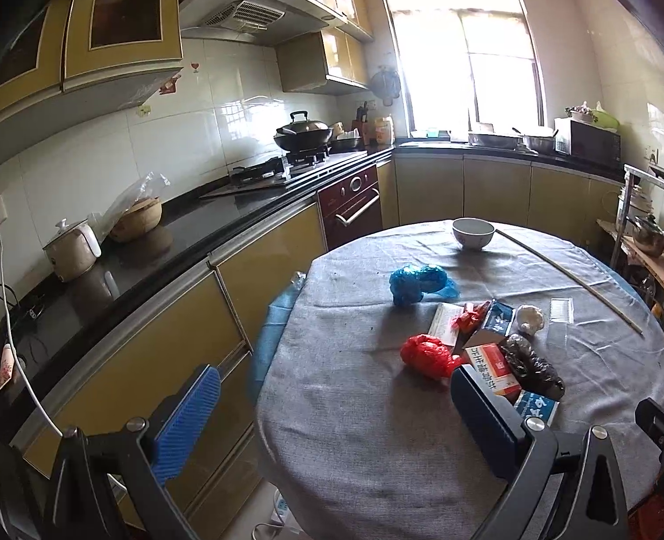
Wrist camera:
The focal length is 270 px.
The picture puts the spot at (504, 131) at a depth of 150 cm.
Checking the spot at (394, 470) against the spot at (459, 303), the farther from the camera turns out to be the spot at (459, 303).
From the lens, the spot at (542, 176) is about 116 cm away.
Between the spot at (493, 250) and the spot at (356, 176), the more distant from the lens is the spot at (356, 176).
Looking through the camera, the spot at (325, 461) is about 25 cm away.
